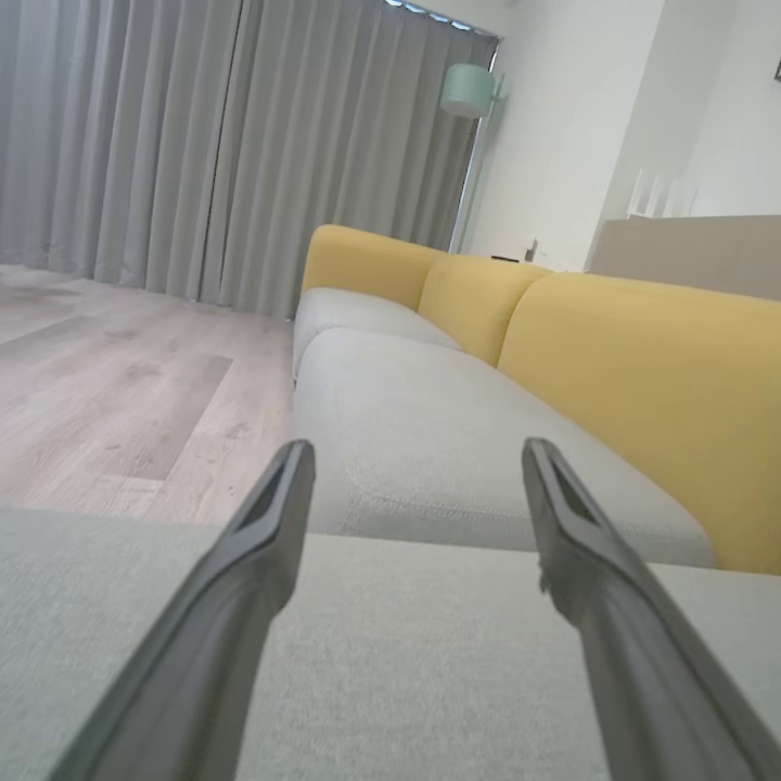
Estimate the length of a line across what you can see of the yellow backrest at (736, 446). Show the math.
Actual size: about 42.0 cm
Edges: (716, 554), (764, 300)
Size in the image = sqrt((764 - 716)^2 + (554 - 300)^2) = 258 px
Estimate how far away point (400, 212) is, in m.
3.510
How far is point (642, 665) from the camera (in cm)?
6.2
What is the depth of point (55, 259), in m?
3.164
